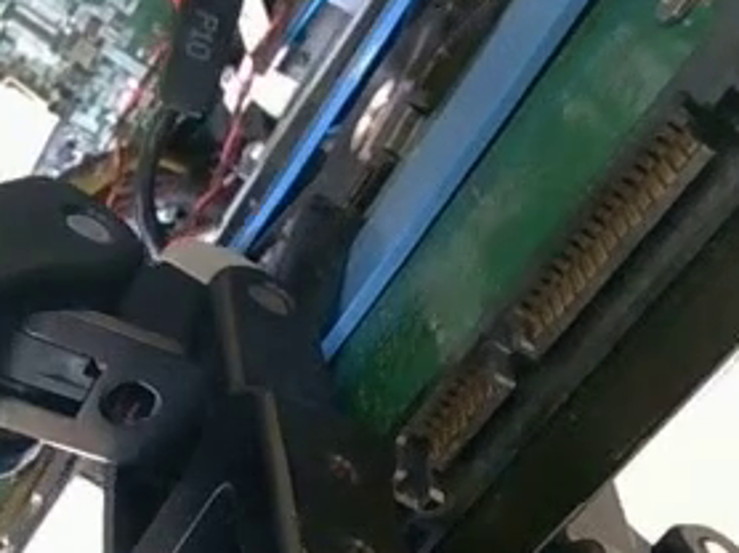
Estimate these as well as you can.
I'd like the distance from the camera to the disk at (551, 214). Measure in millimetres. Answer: 104 mm
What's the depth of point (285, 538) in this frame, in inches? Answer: 3.2 in
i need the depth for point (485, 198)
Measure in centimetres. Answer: 11.9 cm
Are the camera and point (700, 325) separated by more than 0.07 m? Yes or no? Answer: yes
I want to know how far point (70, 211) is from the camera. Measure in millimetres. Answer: 113 mm
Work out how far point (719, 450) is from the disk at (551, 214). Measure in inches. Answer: 13.3 in
